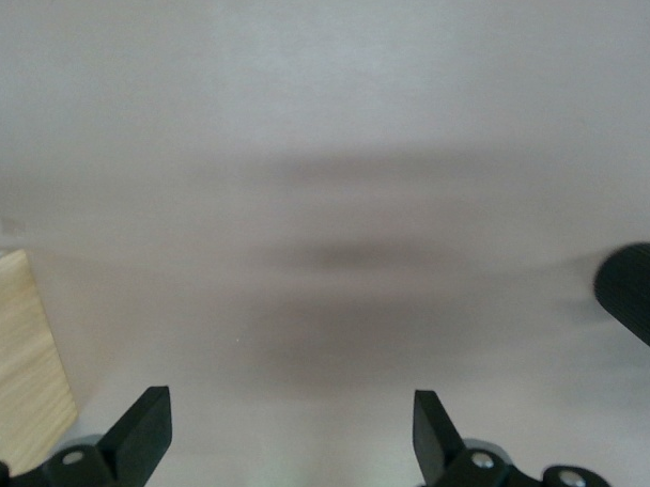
How much distance separates the camera from the black vase at pixel (633, 293)?
(A) 422 mm
(B) 703 mm
(C) 1169 mm
(D) 1944 mm
A
How much distance separates the camera from the spot at (491, 158)?
(A) 1957 mm
(B) 442 mm
(C) 4115 mm
(D) 930 mm
B
How much distance separates the camera from the spot at (401, 391)?
(A) 364 mm
(B) 545 mm
(C) 243 mm
(D) 162 mm
B
How much distance separates the camera from the spot at (351, 440)?
(A) 285 mm
(B) 1167 mm
(C) 576 mm
(D) 2362 mm
C
How much distance separates the camera from the spot at (547, 455)?
(A) 290 mm
(B) 570 mm
(C) 407 mm
B
How much distance separates the camera from the spot at (74, 456)?
(A) 104 mm
(B) 68 mm
(C) 246 mm
(D) 160 mm
A
How far does the spot at (244, 31) lie from the point of view of this shot?
(A) 777 mm
(B) 115 mm
(C) 411 mm
(D) 218 mm
C
